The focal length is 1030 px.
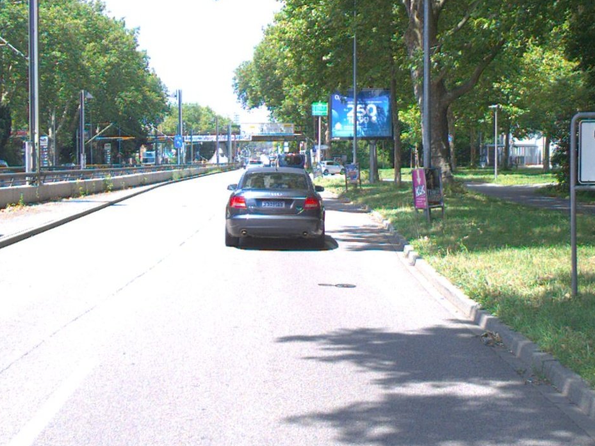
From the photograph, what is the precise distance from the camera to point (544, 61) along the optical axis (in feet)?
214

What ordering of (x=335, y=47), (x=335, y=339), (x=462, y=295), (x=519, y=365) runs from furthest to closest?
(x=335, y=47)
(x=462, y=295)
(x=335, y=339)
(x=519, y=365)

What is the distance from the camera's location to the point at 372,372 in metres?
7.85

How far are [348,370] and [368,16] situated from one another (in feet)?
134

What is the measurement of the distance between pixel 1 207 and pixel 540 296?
65.9 ft

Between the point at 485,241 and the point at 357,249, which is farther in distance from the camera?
the point at 357,249

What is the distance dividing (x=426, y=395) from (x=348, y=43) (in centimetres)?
4412

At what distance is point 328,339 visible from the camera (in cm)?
956

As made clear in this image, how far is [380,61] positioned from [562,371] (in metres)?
45.9

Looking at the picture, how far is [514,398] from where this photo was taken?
7.06 metres

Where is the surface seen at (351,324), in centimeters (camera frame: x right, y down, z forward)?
(53, 94, 1022)

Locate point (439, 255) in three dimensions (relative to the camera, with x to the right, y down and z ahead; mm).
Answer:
(2168, 476, 15802)

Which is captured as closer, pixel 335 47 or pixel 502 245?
pixel 502 245

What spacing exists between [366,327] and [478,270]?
13.3 feet

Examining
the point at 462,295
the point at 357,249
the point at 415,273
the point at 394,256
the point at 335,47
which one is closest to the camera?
the point at 462,295

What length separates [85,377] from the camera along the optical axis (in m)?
7.59

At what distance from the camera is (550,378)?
7.61 m

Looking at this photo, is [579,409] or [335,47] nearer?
[579,409]

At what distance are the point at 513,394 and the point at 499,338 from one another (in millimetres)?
2180

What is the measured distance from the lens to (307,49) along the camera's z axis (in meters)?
51.2

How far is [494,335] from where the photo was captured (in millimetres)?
9467

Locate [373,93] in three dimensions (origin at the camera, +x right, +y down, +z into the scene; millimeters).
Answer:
(4303, -7086, 58693)

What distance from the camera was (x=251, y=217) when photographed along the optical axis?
58.5ft
